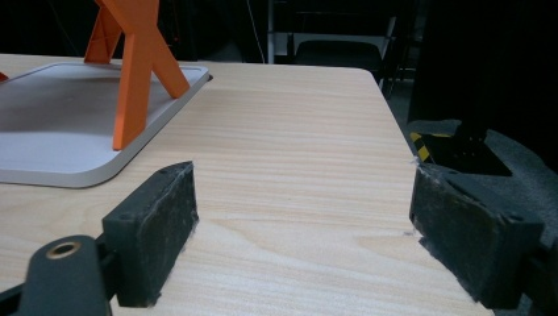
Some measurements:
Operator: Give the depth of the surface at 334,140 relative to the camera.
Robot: 26.0cm.
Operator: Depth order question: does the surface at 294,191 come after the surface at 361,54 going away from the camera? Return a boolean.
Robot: False
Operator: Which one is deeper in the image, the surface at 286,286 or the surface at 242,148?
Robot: The surface at 242,148.
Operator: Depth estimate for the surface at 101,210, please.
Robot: 18.2cm.
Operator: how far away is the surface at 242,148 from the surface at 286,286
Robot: 13.3cm.
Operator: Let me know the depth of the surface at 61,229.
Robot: 16.8cm.
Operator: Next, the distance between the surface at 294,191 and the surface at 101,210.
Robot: 12.6cm.
